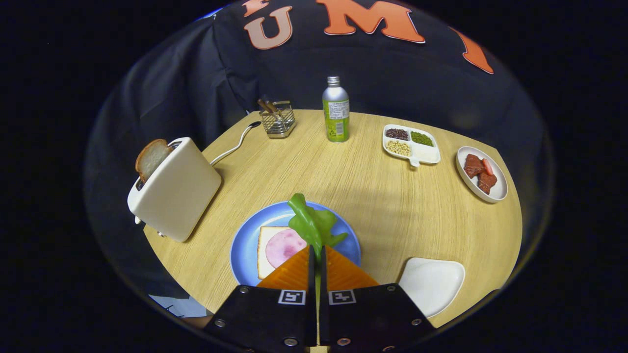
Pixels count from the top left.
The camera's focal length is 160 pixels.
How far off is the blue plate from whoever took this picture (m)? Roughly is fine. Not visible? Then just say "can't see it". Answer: Approx. 0.24 m.
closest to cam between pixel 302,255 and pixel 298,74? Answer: Pixel 302,255.
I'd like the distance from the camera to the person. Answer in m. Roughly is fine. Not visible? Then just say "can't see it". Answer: can't see it
